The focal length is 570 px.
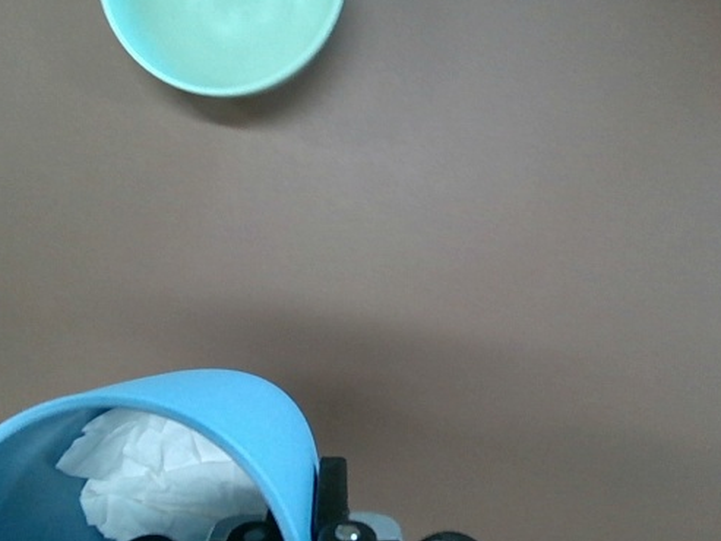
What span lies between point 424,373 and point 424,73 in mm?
194

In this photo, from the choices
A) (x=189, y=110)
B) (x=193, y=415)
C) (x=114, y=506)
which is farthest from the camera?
(x=189, y=110)

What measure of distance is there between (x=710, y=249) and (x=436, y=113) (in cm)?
20.2

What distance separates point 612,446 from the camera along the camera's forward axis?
1.262 ft

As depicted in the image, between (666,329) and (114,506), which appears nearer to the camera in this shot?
(114,506)

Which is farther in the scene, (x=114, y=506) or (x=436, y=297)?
(x=436, y=297)

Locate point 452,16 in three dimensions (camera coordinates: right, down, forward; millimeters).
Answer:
(58, -160, 359)

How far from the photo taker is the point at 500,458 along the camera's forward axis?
15.09 inches

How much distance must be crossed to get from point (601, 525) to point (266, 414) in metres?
0.32

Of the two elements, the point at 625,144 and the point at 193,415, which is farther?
the point at 625,144

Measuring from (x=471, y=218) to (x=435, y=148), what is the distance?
5.1 cm

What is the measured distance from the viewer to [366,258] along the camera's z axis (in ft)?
1.21

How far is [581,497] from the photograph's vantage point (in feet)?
1.27

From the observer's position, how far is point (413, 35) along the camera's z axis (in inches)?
14.13

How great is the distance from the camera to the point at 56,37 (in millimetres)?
353

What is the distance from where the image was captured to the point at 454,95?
14.29 inches

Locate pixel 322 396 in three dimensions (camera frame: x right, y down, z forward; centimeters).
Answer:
(-2.5, 8.4, 37.6)

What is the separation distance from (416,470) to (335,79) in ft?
0.86

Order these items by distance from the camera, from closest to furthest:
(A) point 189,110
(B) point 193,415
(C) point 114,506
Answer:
(B) point 193,415 < (C) point 114,506 < (A) point 189,110

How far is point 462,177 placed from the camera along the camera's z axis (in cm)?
36.7

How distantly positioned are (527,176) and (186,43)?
228mm

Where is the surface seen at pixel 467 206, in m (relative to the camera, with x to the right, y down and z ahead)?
(0.069, -0.041, 0.369)

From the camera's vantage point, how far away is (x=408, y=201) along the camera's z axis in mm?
367
